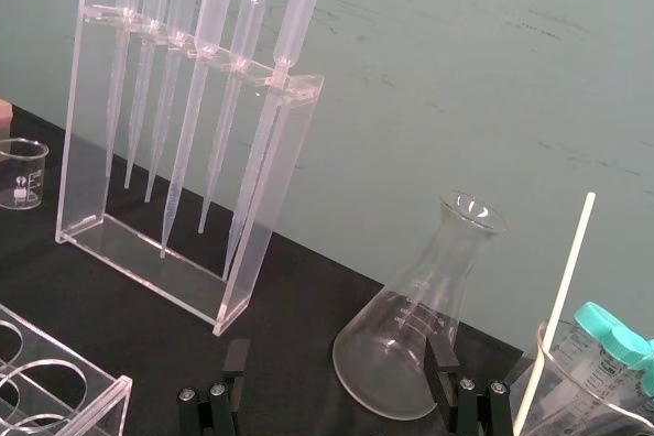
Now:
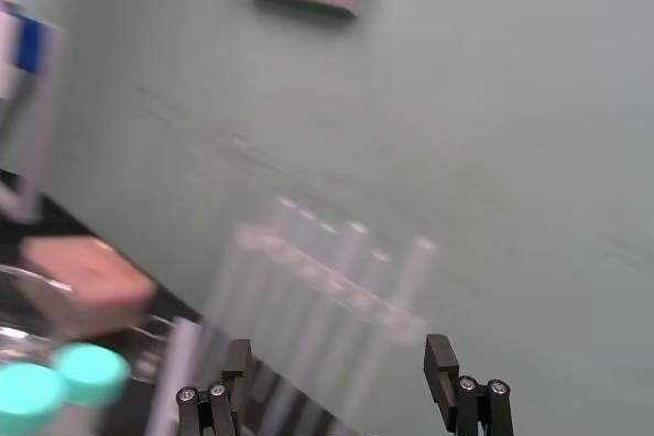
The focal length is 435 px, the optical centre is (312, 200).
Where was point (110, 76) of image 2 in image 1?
out of view
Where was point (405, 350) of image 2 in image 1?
[293, 115]
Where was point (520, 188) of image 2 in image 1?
out of view
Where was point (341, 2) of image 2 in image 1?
out of view
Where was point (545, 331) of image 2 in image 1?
[459, 120]
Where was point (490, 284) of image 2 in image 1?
[405, 79]
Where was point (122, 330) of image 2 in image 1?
out of view
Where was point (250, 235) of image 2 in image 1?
[91, 4]
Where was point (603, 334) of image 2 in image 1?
[512, 114]
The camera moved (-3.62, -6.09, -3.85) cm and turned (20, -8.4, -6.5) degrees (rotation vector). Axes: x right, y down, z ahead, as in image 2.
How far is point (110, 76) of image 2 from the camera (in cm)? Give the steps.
In image 1: out of view, so can't triangulate
Estimated depth ≈ 110.1 cm
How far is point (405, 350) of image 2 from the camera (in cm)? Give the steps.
In image 1: (293, 115)
Lens distortion: small
Without the rotation = (293, 115) rotated by (-20, 8.4, 6.5) degrees = (358, 270)
Disparity in y = 270 − 350 = -80 px
Pixels from centre = 270 − 200 = 70 px
Depth = (focal length × move down − pixels from centre × move ahead) ÷ disparity = (435 × (-6.09) − 70 × (-3.85)) ÷ (-80) = (-2649.15 − (-269.5)) ÷ (-80) = -2379.65 ÷ (-80) = 29.7 cm
